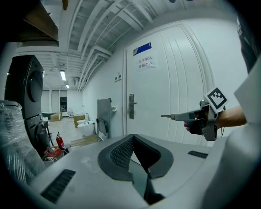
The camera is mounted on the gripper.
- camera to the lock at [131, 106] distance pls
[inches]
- 32.6 inches or so.
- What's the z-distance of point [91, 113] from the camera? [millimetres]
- Looks like 2416 millimetres.
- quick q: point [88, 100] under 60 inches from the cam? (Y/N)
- N
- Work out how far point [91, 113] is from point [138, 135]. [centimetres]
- roughly 297.2 centimetres
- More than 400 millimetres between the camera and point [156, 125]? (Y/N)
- Y
